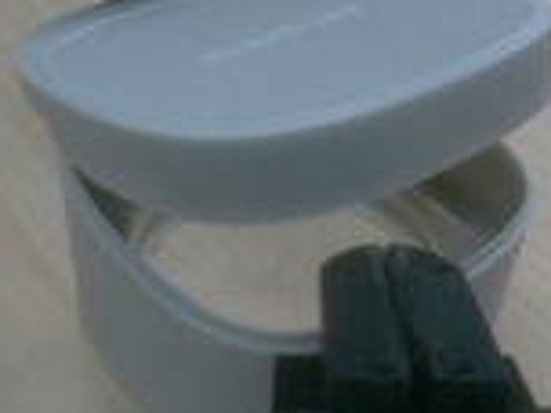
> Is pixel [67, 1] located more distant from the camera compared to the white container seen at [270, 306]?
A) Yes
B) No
A
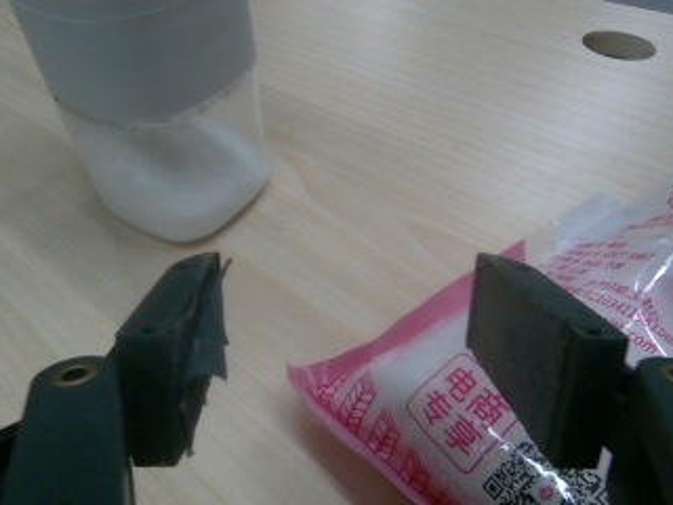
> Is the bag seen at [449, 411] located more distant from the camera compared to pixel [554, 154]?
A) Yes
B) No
B
